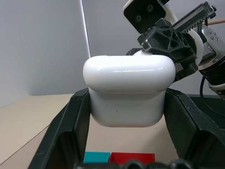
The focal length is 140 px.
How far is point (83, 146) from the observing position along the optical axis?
2.85 inches

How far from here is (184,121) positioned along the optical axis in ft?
0.212

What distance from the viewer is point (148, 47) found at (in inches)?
3.37

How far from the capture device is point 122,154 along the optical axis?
0.733 ft

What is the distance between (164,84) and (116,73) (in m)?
0.026

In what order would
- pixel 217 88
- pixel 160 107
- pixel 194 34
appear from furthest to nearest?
pixel 217 88, pixel 194 34, pixel 160 107

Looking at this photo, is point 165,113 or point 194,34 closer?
point 165,113

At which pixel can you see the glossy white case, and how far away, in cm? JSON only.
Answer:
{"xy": [128, 91], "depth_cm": 7.5}

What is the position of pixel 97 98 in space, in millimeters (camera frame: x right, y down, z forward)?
(-9, 9, 85)

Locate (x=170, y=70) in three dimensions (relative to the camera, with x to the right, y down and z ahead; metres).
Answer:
(0.030, -0.008, 0.070)

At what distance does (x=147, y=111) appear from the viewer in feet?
0.279

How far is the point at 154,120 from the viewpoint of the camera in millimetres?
87

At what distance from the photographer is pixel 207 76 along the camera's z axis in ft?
0.815

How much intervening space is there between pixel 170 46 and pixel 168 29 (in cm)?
1.4

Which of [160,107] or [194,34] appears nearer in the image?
[160,107]

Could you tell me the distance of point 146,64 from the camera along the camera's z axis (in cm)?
7.0

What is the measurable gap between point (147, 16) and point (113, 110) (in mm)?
136

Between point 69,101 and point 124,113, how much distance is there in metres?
0.034
